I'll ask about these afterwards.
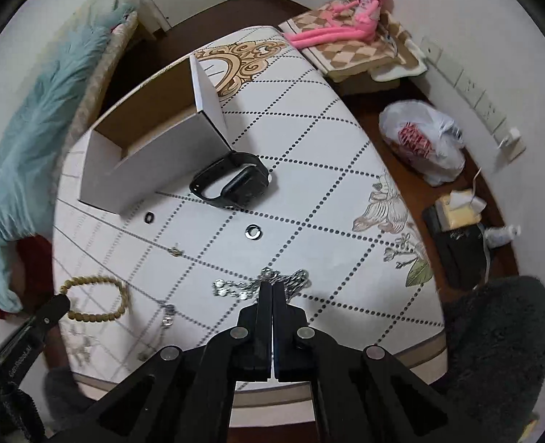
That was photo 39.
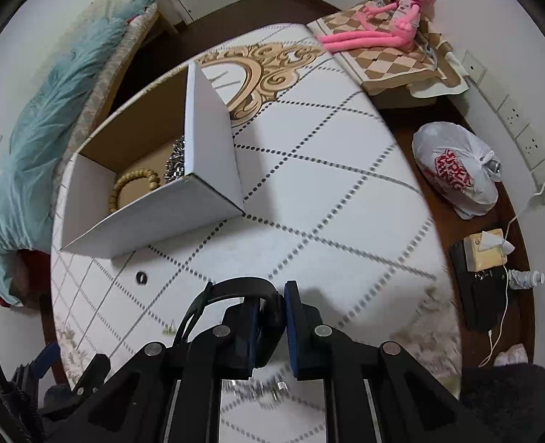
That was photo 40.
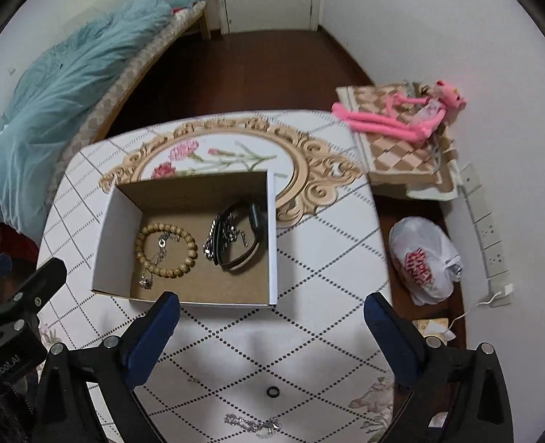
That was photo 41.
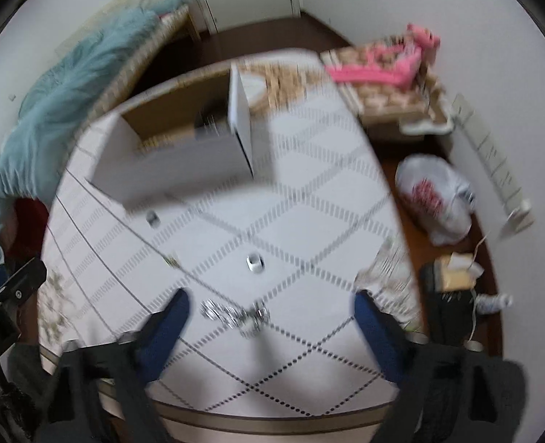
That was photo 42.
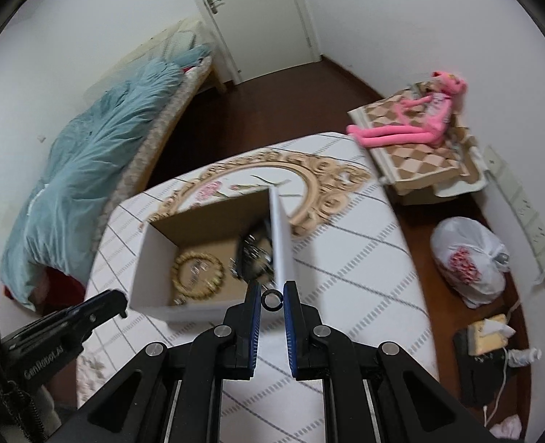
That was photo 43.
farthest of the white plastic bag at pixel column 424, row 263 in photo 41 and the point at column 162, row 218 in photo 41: The white plastic bag at pixel column 424, row 263 in photo 41
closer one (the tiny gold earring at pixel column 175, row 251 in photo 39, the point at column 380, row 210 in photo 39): The point at column 380, row 210 in photo 39
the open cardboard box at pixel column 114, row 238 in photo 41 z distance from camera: 198 mm
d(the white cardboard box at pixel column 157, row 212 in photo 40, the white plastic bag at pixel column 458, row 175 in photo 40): 539 mm
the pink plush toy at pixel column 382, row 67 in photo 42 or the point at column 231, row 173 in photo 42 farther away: The pink plush toy at pixel column 382, row 67 in photo 42
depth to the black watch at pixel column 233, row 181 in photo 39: 175 mm
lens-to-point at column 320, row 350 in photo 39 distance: 66 mm
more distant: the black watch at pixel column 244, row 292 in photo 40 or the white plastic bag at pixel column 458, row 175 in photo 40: The white plastic bag
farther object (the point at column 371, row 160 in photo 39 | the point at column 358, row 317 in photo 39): The point at column 371, row 160 in photo 39
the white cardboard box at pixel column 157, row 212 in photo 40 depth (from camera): 132 mm
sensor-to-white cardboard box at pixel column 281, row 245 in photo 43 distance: 193 mm
